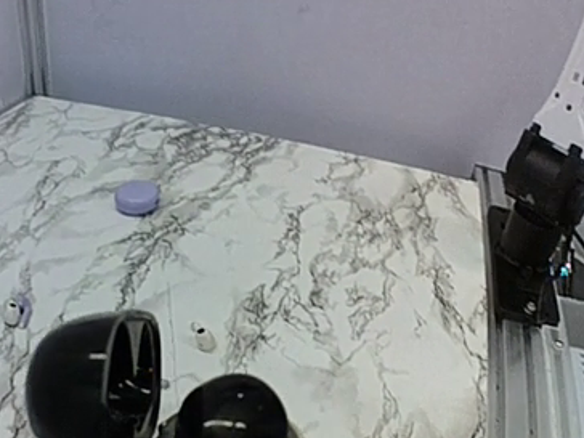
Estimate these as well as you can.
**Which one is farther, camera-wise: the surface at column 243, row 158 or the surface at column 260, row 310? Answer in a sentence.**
The surface at column 243, row 158 is more distant.

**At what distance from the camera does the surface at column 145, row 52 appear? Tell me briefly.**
Roughly 78.8 centimetres.

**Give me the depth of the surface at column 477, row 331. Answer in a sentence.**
Its depth is about 47.0 centimetres.

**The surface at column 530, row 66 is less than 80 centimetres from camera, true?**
yes

